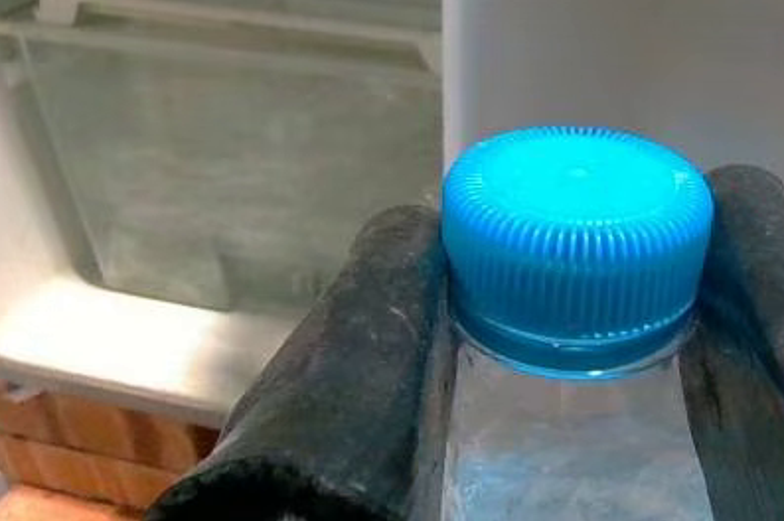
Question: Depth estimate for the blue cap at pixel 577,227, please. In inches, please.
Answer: About 3.0 in from the camera.

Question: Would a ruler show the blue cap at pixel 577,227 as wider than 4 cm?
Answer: No.

